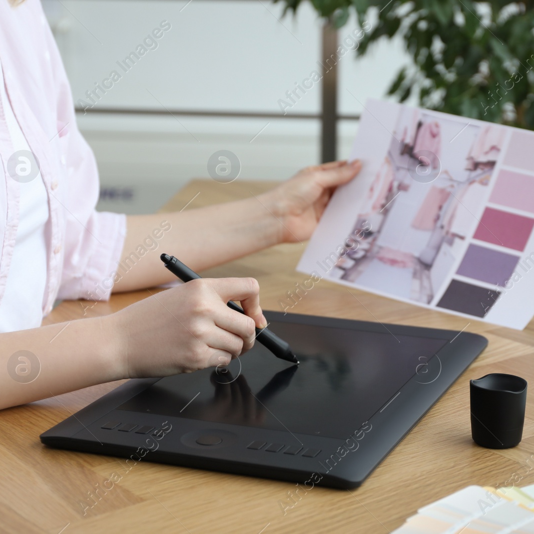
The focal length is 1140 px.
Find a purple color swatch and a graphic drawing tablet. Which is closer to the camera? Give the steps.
Purple color swatch: pixel (488, 265), depth ≈ 106.2 cm
Graphic drawing tablet: pixel (284, 404), depth ≈ 83.8 cm
Compare the depths: 83.8 < 106.2
Closer to the camera: graphic drawing tablet
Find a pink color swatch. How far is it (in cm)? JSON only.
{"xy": [520, 191], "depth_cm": 106.8}
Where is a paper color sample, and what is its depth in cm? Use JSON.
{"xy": [453, 213], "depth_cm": 109.8}
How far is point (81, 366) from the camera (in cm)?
85.7
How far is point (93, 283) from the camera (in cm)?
110.0
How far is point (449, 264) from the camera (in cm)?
107.9
